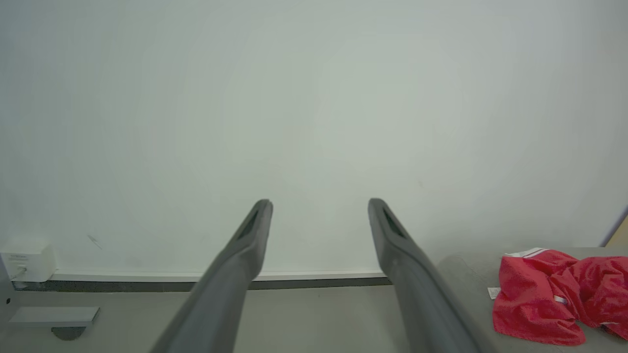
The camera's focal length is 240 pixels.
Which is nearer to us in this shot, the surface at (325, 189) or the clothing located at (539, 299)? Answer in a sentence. The clothing located at (539, 299) is the nearer one.
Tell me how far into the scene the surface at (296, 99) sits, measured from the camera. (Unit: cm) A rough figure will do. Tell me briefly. Approximately 57 cm.
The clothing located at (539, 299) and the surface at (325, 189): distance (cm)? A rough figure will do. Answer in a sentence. That's roughly 51 cm.
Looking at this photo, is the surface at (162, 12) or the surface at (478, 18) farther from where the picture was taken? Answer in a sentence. The surface at (478, 18) is further away.
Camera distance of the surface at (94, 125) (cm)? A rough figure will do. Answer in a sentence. It's about 49 cm away.
